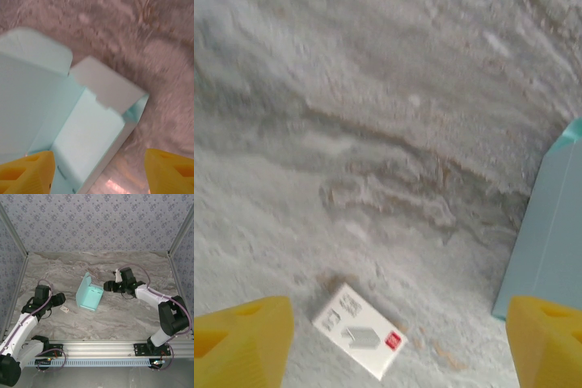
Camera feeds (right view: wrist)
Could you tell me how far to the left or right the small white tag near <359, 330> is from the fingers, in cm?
2.4 cm to the left to line up with the small white tag near <359, 330>.
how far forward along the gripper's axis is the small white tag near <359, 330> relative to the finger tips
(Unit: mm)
About 69 mm.
